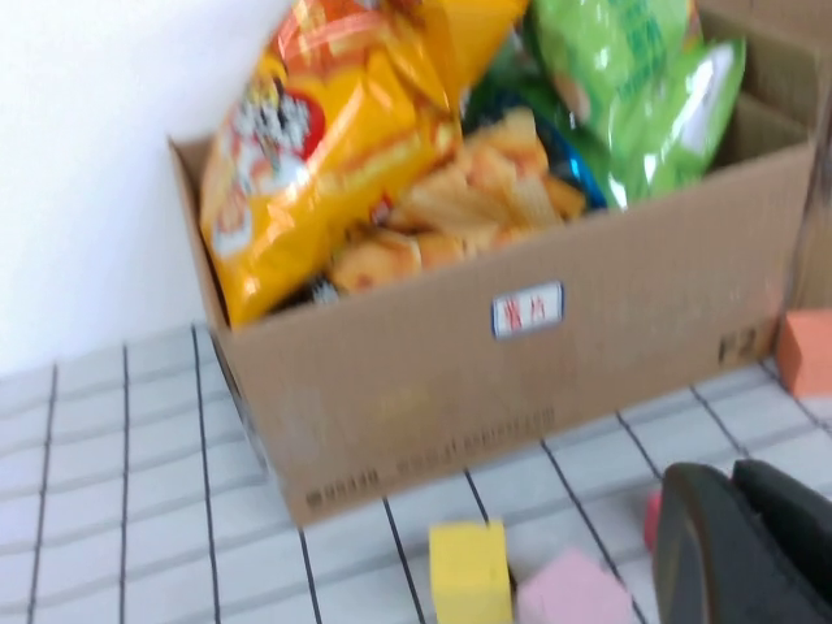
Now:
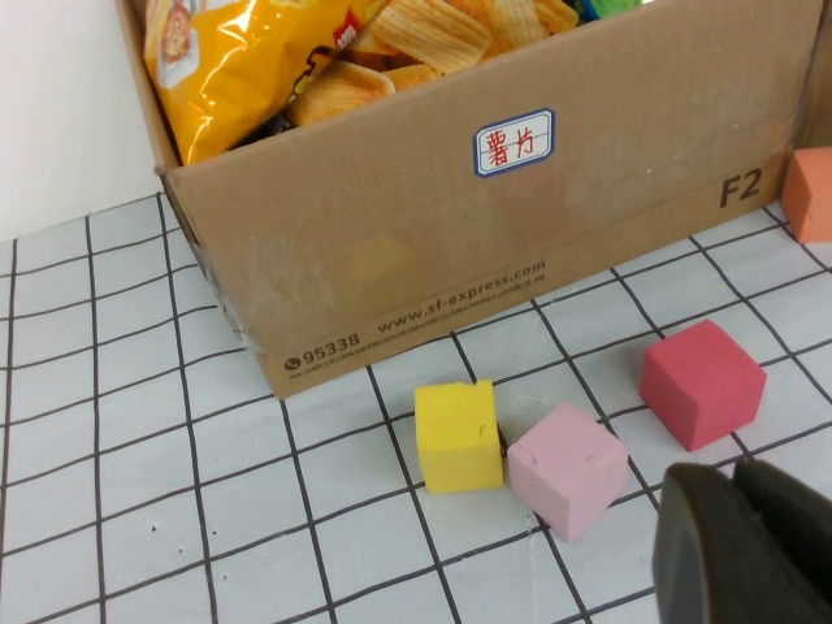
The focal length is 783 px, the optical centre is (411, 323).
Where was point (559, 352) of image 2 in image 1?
[567, 493]
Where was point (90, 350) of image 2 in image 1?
[121, 478]
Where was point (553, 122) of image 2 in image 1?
[562, 294]
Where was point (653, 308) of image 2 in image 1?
[657, 456]
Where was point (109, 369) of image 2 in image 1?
[138, 496]
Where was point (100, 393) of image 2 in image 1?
[128, 520]
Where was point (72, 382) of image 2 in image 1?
[102, 509]
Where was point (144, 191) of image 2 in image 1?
[181, 319]
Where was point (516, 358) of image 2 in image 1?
[526, 500]
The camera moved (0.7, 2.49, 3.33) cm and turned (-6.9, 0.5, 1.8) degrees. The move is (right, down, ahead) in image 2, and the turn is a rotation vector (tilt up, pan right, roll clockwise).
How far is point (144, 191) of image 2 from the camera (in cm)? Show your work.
Same point in image 1: (181, 319)
Lens distortion: small
Corrected for the turn = (181, 319) rotated by (6.9, -0.5, -1.8) degrees = (170, 232)
Parallax in y = 232 - 191 = 41 px
Pixels from centre = 232 - 323 = -91 px
Depth = (focal length * move down - pixels from centre * move ahead) / parallax = (783 * 2.49 - (-91) * 3.33) / 41 = (1949.67 - (-303.03)) / 41 = 2252.7 / 41 = 54.9 cm
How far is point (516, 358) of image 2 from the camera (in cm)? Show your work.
Same point in image 1: (526, 500)
Lens distortion: small
Corrected for the turn = (526, 500) rotated by (6.9, -0.5, -1.8) degrees = (521, 399)
Parallax in y = 399 - 358 = 41 px
Pixels from centre = 399 - 323 = 76 px
Depth = (focal length * move down - pixels from centre * move ahead) / parallax = (783 * 2.49 - 76 * 3.33) / 41 = (1949.67 - 253.08) / 41 = 1696.59 / 41 = 41.4 cm
